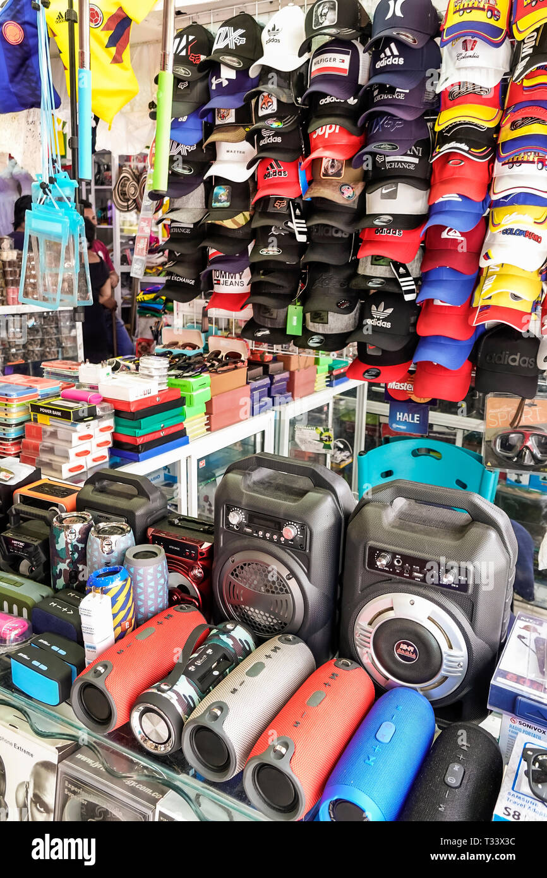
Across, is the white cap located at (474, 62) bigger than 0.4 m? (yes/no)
no
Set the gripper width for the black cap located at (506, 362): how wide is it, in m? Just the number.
0.18
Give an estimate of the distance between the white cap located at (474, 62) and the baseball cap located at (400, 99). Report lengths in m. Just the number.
0.20
